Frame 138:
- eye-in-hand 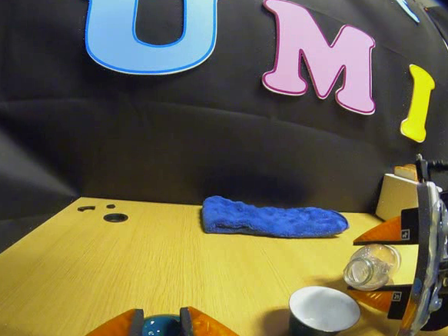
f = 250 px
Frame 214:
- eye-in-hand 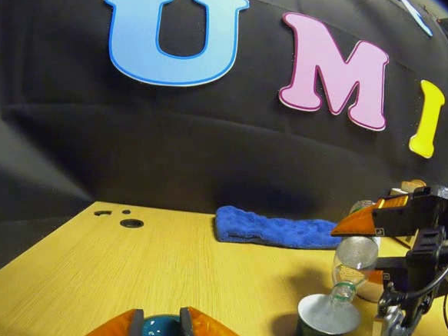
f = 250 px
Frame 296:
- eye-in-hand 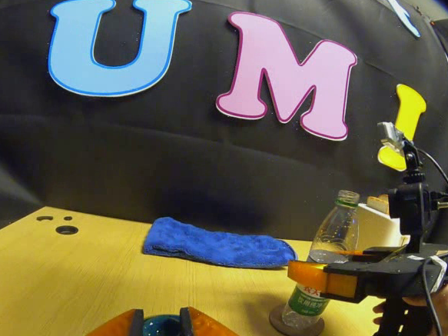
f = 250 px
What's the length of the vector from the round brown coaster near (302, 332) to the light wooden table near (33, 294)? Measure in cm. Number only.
39.5
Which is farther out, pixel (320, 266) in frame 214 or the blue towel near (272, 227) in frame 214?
blue towel near (272, 227) in frame 214
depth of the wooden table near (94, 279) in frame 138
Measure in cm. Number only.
24.9
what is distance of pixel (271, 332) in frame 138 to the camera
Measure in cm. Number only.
20.7
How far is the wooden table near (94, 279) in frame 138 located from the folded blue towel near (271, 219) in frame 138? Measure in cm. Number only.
43.0
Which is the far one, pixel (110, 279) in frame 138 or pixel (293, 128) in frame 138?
pixel (293, 128) in frame 138
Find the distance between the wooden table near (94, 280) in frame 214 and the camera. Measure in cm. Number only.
26.4
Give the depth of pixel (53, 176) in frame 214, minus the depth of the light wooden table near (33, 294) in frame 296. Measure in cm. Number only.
31.6
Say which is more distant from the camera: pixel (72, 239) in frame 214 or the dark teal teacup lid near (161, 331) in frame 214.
pixel (72, 239) in frame 214
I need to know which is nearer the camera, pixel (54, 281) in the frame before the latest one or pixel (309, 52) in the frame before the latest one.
pixel (54, 281) in the frame before the latest one
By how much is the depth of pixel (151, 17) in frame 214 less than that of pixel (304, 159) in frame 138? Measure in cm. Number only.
17.7
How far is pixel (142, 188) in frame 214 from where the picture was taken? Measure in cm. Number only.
61.2
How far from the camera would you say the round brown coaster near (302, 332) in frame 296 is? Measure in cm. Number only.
26.5
